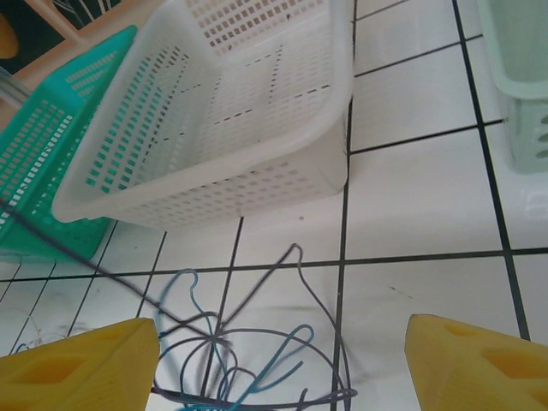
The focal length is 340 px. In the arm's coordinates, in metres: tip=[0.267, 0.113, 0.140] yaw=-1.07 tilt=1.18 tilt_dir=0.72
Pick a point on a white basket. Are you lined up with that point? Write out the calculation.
White basket: at (217, 123)
Spot straight below the gripper: (396, 400)
Error right in the image ≈ -0.143 m
Error up in the image ≈ 0.313 m
Image right, in the arm's axes = (cos(yaw), sin(yaw)) = (cos(-1.07), sin(-1.07)) = (0.480, -0.877)
Image up, in the arm's axes = (-sin(yaw), cos(yaw)) = (0.877, 0.480)
Move = error right × image right + error up × image up = -0.143 × (0.480, -0.877) + 0.313 × (0.877, 0.480) = (0.206, 0.276) m
Goal = tip + move = (0.267, 0.113) + (0.206, 0.276) = (0.473, 0.389) m
Length of the move = √(0.206² + 0.276²) = 0.344 m
Lined up (within 0.02 m)? 0.344 ≥ 0.02, so no
